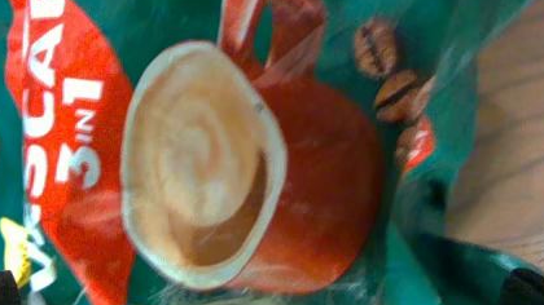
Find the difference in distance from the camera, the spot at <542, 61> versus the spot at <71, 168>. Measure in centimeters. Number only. 5.7
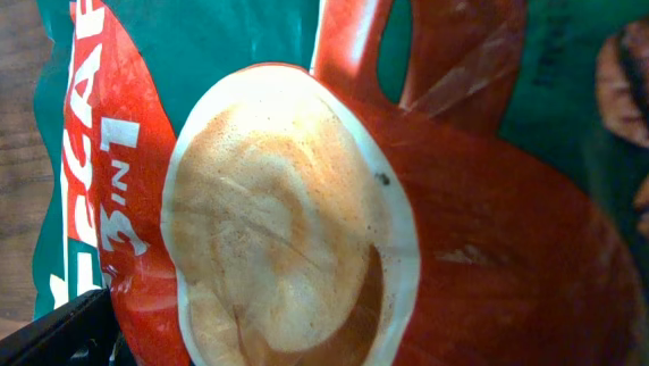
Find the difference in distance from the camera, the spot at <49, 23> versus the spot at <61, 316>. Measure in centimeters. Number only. 6.7
